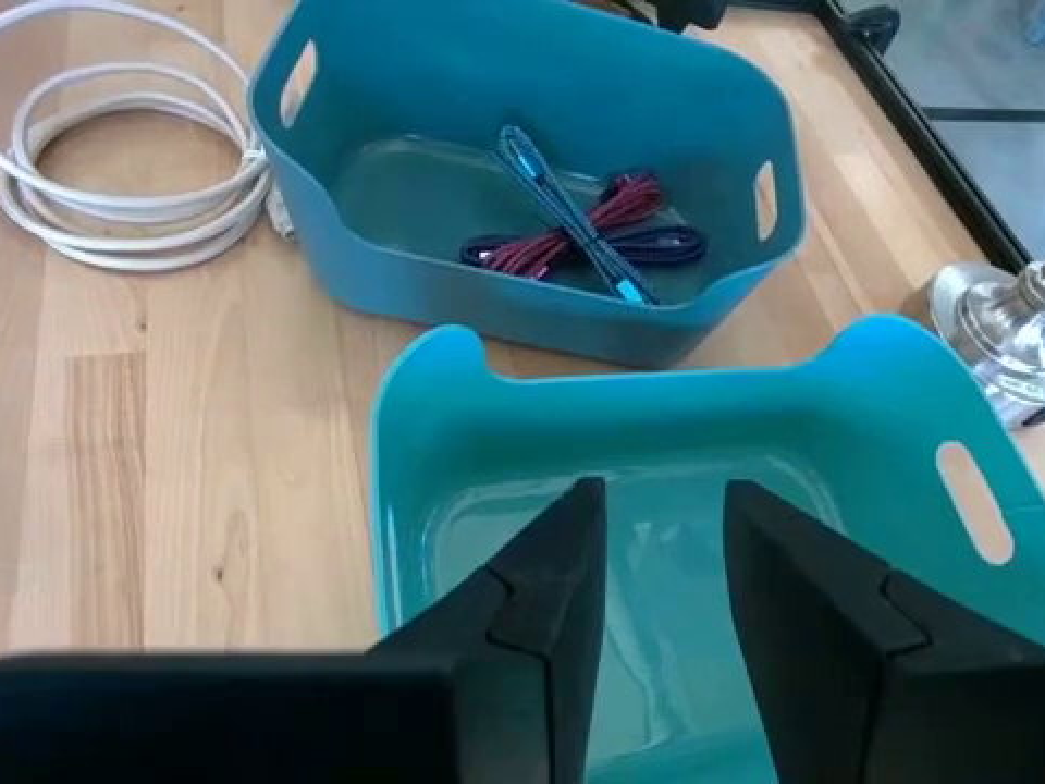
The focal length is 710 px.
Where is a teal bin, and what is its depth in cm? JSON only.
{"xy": [630, 99], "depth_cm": 46.0}
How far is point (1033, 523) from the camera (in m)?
0.308
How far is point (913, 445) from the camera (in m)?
0.364
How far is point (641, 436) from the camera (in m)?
0.374
